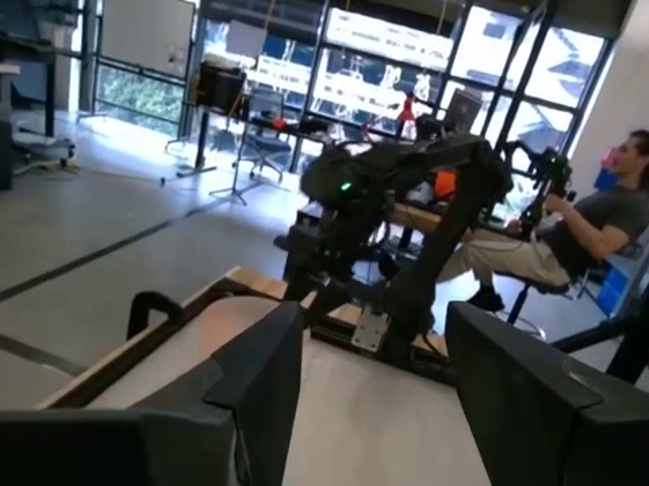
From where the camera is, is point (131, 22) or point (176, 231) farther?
point (131, 22)

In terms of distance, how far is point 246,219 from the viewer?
11.591 ft

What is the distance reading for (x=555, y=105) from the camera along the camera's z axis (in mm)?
3538

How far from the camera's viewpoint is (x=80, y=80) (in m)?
3.765

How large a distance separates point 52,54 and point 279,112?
168.4 cm

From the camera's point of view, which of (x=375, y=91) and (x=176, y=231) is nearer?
(x=176, y=231)

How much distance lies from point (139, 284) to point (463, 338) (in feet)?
7.474

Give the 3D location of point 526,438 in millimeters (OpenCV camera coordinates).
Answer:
(33, 32, 69)

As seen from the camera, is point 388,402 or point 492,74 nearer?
point 388,402

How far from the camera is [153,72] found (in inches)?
144.31

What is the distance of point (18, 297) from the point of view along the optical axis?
1800 millimetres

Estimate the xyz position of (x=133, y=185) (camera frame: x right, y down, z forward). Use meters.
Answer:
(-1.529, -0.459, 3.526)

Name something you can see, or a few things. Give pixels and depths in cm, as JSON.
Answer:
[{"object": "person", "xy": [587, 231], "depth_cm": 199.1}]

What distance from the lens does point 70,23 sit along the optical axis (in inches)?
133.82

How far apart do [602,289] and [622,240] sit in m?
2.156

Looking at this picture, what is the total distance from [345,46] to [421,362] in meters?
3.231

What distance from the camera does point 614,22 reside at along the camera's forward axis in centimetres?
331.4

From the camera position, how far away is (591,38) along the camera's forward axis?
3.376 meters
